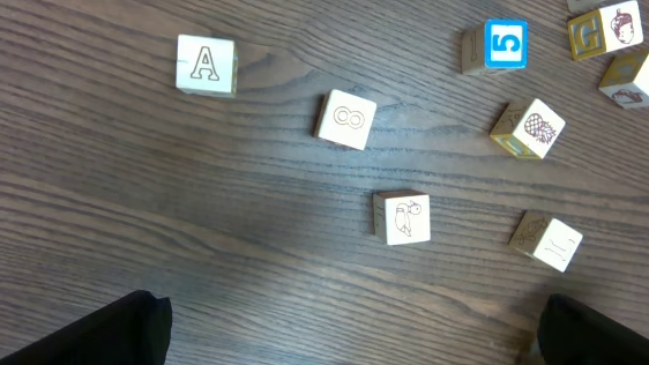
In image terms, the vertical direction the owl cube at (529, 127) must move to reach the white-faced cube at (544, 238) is down.
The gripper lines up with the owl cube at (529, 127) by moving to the right.
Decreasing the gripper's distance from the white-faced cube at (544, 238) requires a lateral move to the right.
